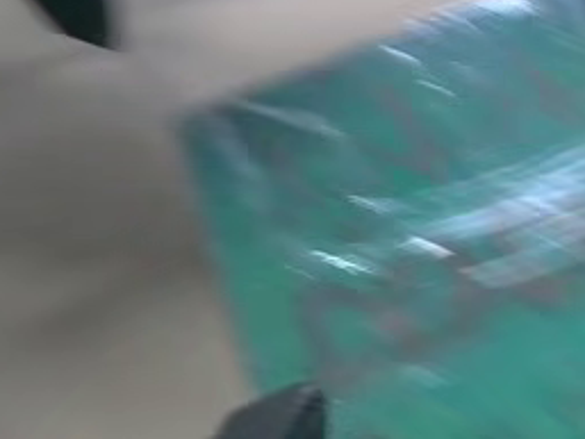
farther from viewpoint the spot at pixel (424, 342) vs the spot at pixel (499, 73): The spot at pixel (499, 73)
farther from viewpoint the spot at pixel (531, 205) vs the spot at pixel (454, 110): The spot at pixel (454, 110)
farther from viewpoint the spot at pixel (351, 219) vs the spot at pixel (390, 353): The spot at pixel (351, 219)
